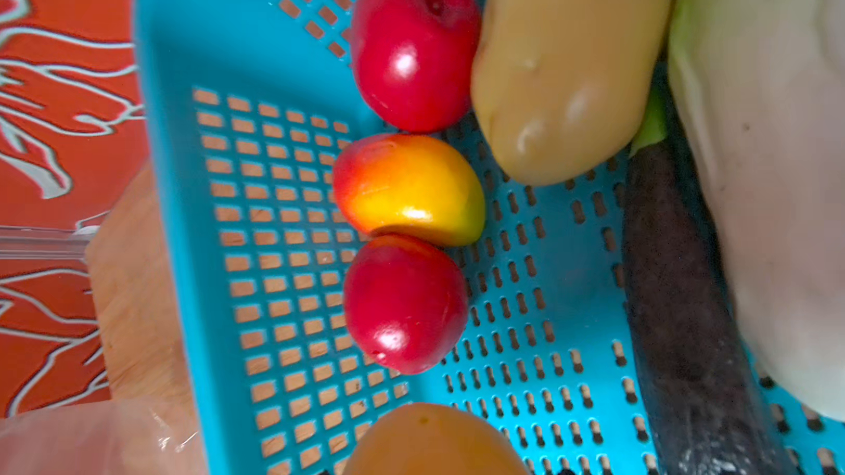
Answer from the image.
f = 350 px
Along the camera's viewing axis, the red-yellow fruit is 6.1 inches out.
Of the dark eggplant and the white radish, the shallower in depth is the white radish.
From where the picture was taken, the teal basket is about 5.7 inches away.
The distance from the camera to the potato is 4.4 inches.
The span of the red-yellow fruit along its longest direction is 2.9 inches.
